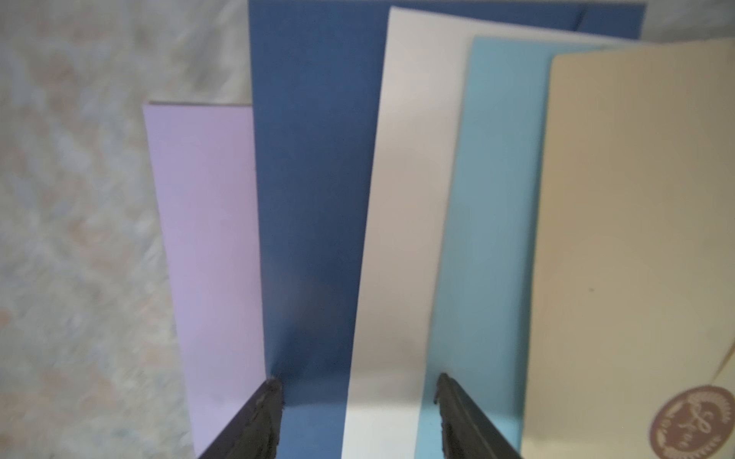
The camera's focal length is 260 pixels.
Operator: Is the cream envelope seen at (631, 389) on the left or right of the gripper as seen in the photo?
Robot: Right.
